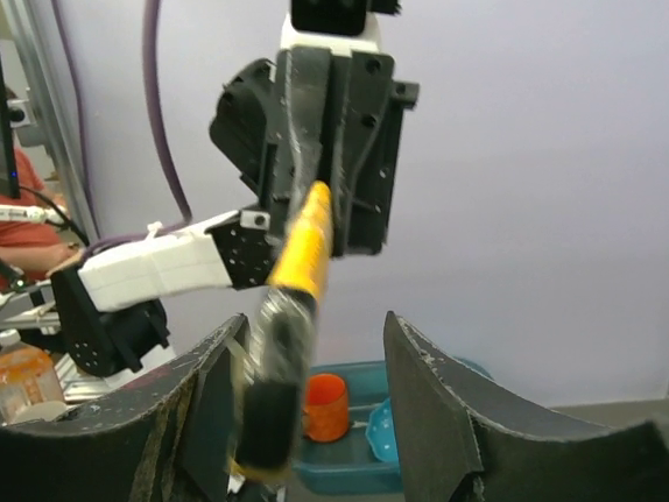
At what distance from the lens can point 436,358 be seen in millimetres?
111

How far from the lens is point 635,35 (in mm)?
646

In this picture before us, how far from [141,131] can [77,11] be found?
0.585 feet

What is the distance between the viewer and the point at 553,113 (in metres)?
0.69

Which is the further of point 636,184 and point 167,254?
point 636,184

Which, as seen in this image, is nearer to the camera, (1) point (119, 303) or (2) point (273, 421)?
(2) point (273, 421)

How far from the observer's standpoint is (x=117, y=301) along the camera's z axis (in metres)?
0.44

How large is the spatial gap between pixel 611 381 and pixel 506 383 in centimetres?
19.6

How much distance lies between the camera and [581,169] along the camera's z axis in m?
0.71

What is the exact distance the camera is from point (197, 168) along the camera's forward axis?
726 mm

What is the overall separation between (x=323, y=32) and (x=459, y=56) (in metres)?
0.48

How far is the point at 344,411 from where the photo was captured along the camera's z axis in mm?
782

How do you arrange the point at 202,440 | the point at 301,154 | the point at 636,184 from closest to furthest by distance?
the point at 202,440 < the point at 301,154 < the point at 636,184

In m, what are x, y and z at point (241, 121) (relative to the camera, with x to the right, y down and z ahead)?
(-0.065, -0.091, 0.323)

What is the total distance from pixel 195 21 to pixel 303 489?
28.14 inches

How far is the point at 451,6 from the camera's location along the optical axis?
0.64 meters

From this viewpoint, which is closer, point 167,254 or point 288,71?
point 288,71

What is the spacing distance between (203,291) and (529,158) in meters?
0.58

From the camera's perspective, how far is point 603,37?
648 millimetres

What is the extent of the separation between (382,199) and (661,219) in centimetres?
71.0

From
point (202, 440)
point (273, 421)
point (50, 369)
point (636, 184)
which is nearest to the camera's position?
point (273, 421)

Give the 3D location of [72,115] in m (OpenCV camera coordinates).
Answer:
(-0.399, -0.206, 0.691)

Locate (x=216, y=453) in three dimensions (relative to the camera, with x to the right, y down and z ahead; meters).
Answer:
(-0.028, 0.048, 0.106)
